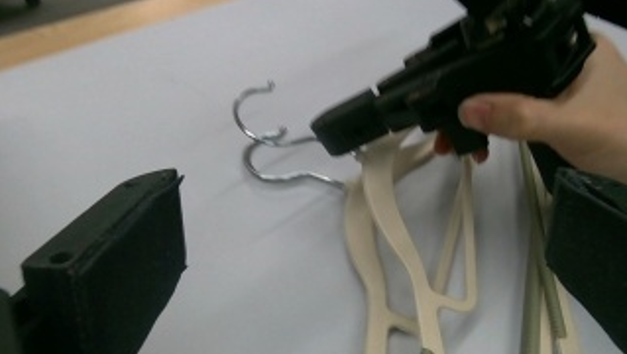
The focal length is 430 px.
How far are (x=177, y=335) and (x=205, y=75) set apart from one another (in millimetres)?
225

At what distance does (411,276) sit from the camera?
244 mm

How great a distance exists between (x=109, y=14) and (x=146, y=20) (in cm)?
4.6

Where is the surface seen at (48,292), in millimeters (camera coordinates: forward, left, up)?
(62, 38, -16)

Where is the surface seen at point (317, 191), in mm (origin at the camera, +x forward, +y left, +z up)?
(288, -3, -10)

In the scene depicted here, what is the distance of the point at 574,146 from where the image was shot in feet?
0.664

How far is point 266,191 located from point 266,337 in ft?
0.319

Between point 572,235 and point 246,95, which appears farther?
point 246,95

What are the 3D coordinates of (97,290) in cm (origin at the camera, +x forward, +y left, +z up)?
(6.6, 3.3, -1.7)

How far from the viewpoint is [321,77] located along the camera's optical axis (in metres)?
0.375

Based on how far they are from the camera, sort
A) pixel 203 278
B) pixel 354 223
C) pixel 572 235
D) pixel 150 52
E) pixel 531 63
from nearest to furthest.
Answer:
pixel 572 235 → pixel 531 63 → pixel 203 278 → pixel 354 223 → pixel 150 52

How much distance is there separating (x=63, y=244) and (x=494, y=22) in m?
0.188

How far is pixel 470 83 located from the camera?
19.9 cm

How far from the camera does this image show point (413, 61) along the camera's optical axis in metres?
0.233

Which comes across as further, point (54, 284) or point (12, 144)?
point (12, 144)

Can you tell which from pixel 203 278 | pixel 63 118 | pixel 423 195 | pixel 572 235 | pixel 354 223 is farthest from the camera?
pixel 63 118

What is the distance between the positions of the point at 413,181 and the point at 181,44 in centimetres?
25.4

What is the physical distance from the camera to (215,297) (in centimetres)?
23.3

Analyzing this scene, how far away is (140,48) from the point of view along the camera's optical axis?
391 mm

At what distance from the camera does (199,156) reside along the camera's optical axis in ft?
0.996

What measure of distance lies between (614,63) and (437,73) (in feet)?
0.284

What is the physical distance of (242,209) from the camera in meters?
0.275

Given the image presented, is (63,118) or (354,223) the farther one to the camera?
(63,118)
